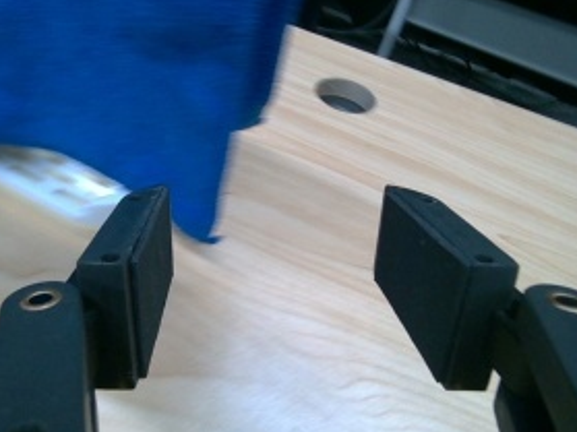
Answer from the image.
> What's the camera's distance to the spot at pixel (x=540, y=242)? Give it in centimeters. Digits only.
29.5
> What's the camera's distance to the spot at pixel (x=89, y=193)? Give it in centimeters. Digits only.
21.4
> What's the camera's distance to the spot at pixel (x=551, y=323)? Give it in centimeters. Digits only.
6.7
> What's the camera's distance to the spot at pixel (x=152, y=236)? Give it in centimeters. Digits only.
8.3
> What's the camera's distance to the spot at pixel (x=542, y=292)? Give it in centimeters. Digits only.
7.3
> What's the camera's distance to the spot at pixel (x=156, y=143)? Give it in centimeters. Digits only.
18.7
